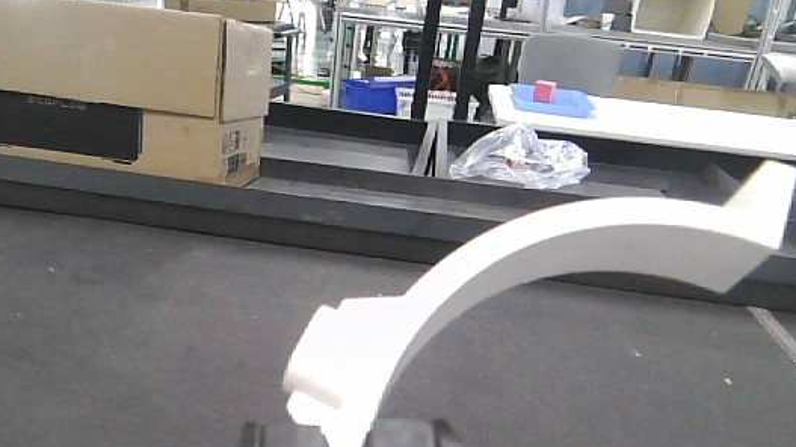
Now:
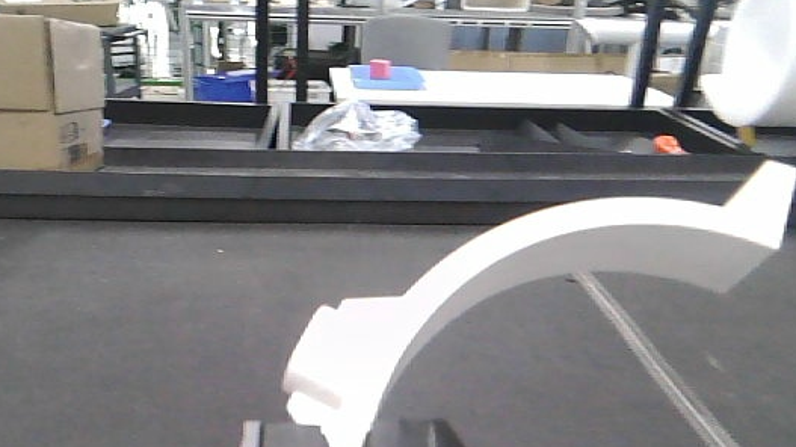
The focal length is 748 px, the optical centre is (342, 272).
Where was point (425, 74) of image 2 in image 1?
[594, 101]
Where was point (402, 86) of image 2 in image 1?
[568, 112]
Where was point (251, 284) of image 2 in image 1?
hidden
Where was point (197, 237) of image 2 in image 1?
[352, 273]
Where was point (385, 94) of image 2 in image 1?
[549, 119]
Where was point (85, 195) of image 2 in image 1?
[239, 211]
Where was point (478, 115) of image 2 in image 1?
[655, 154]
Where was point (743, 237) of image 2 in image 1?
moved
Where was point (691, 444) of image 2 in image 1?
out of view
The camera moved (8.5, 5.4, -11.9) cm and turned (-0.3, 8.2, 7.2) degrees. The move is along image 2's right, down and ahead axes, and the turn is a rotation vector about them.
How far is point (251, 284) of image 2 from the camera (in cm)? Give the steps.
In image 1: hidden, so can't triangulate
Depth ~ 94.5 cm
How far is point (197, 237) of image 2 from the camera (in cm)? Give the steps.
In image 1: (352, 273)
Lens distortion: small
Corrected for the turn = (352, 273) rotated by (0.3, -8.2, -7.2) degrees = (244, 275)
Shift in x = 244 - 197 = 47 px
Pixels from centre = 244 - 342 = -98 px
Depth = (focal length * move right - pixels from centre * move ahead) / shift = (748 * 8.5 - (-98) * (-11.9)) / 47 = (6358 - 1166.2) / 47 = 5191.8 / 47 = 110.5 cm
